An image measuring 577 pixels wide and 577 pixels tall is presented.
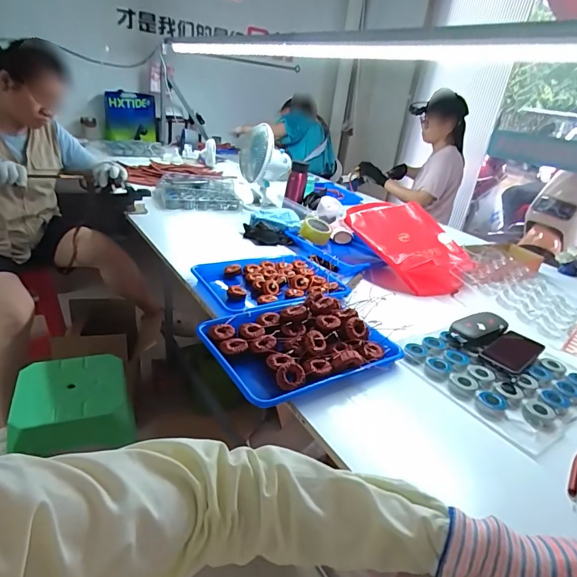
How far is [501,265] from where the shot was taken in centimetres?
113.1

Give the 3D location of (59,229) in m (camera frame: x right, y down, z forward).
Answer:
(-0.833, -0.213, 1.494)

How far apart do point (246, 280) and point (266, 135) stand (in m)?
0.72

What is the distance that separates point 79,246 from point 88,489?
4.718 feet

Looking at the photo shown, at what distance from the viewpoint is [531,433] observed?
2.116ft

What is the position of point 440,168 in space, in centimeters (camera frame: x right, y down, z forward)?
(70.6, -55.6, 190.4)

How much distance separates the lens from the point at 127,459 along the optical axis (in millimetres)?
292

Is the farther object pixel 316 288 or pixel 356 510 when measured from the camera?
pixel 316 288

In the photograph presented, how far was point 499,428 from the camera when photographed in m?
0.66

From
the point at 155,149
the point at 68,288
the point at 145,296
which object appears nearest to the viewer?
the point at 145,296

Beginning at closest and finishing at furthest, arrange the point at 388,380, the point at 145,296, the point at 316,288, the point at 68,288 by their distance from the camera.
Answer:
1. the point at 388,380
2. the point at 316,288
3. the point at 145,296
4. the point at 68,288

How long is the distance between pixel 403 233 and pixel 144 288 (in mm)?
1029

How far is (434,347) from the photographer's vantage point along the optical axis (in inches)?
32.21

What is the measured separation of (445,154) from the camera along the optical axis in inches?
75.82

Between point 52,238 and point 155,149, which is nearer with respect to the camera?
point 52,238

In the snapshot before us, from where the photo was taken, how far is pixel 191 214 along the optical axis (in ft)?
5.01

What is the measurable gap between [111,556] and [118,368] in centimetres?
98.3

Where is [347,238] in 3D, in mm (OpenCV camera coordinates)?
(189, -163, 1327)

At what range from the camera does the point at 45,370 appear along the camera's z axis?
112.5 centimetres

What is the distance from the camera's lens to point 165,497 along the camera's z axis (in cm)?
28.5

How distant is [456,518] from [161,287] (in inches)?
58.79

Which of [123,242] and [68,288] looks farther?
[68,288]

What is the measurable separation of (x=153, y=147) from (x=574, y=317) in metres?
2.33
